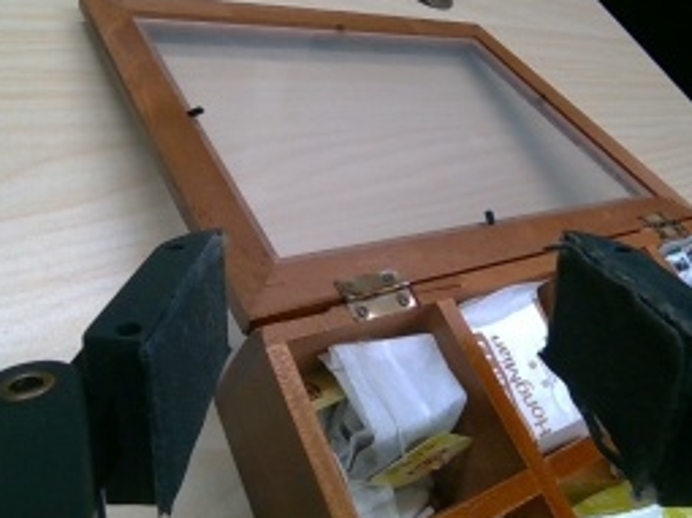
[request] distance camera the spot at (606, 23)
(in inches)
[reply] 22.0 inches
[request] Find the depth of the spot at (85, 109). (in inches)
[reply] 9.5 inches
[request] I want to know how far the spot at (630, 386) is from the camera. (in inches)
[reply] 3.2 inches
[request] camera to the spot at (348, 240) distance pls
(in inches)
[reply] 10.3 inches
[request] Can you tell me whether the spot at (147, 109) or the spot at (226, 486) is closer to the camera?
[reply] the spot at (226, 486)
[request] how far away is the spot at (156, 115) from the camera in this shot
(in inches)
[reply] 8.4 inches
